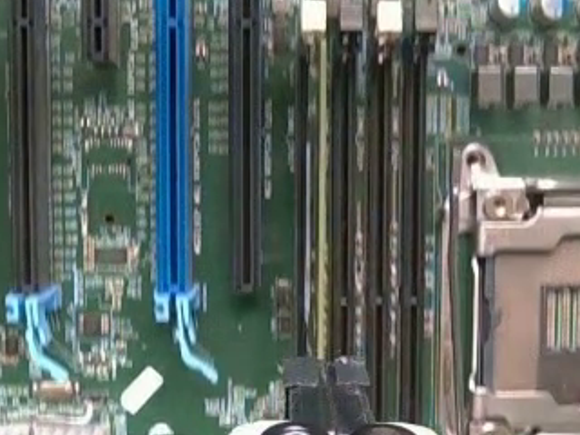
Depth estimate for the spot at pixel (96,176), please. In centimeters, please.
Depth: 20.6 cm.

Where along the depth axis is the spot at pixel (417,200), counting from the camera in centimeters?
It's roughly 21.0 cm from the lens.

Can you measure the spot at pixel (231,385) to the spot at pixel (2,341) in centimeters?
The distance is about 6.8 cm.

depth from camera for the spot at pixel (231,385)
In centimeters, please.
Maybe 21.6 cm.

